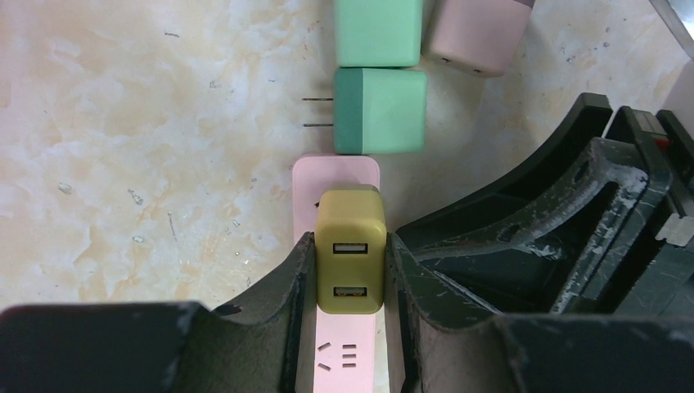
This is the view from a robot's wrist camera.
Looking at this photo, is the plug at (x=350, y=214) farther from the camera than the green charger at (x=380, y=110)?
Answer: Nope.
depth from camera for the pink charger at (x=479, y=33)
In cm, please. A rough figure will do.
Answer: 16 cm.
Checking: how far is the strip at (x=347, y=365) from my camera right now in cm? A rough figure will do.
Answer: 20 cm.
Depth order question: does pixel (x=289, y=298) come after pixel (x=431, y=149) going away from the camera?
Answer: Nope.
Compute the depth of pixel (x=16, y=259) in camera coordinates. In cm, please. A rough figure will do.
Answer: 20 cm.
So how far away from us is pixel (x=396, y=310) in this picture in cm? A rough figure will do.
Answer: 9 cm.
